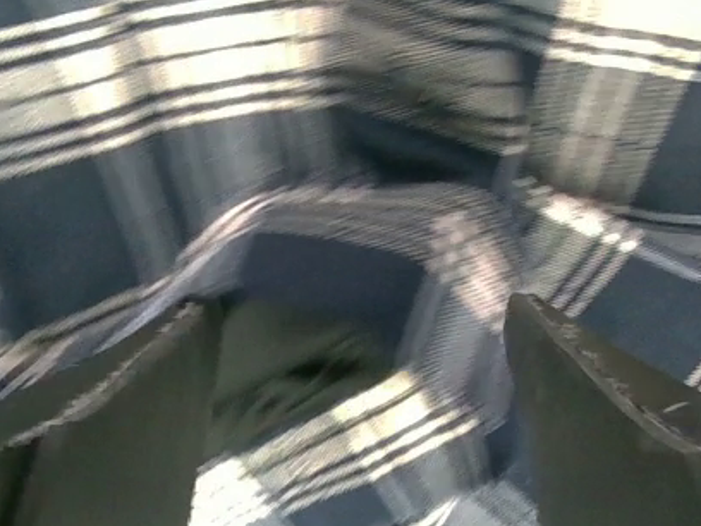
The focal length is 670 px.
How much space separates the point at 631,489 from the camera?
0.274 feet

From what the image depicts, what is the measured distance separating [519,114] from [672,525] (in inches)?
5.90

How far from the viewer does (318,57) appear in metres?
0.205

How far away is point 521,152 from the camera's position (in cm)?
20.8

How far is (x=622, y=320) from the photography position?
0.219 meters

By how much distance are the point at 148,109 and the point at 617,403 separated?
0.174m

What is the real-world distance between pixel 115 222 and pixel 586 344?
6.64 inches

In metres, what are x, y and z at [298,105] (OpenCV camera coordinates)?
(-0.016, -0.048, 0.211)

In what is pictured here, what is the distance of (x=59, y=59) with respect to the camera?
0.692 feet

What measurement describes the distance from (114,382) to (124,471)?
0.51 inches

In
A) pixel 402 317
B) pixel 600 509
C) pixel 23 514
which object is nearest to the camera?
pixel 23 514

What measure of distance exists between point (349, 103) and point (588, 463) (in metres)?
0.141

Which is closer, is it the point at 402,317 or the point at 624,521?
the point at 624,521

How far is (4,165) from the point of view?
224mm

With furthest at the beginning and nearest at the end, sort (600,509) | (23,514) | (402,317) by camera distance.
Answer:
(402,317) → (600,509) → (23,514)

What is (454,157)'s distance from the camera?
0.212 metres

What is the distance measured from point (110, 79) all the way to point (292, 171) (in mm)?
63

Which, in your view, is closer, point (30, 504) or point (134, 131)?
point (30, 504)

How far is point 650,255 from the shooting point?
0.211m

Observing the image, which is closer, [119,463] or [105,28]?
[119,463]

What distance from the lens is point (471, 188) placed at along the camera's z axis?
20.9 centimetres

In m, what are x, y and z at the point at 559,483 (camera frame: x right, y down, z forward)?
(0.035, 0.037, 0.112)

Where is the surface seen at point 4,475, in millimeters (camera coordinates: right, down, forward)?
(-34, 21, 67)
